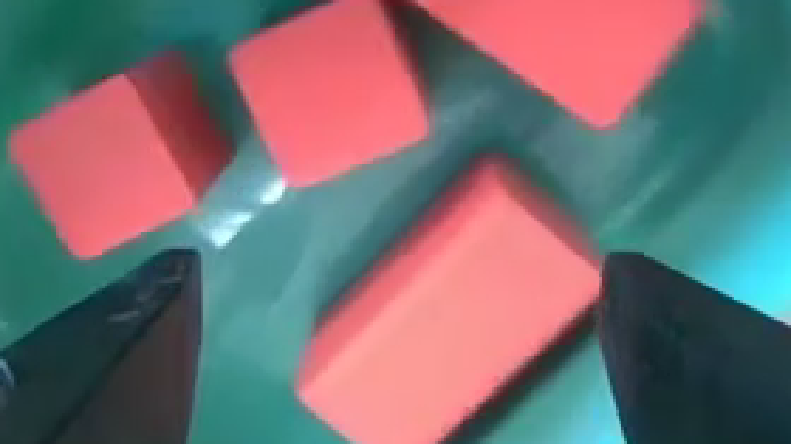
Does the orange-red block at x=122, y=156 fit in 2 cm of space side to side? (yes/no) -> No
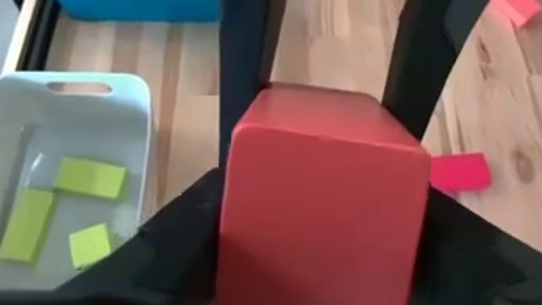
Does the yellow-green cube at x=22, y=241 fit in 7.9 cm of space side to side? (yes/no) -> Yes
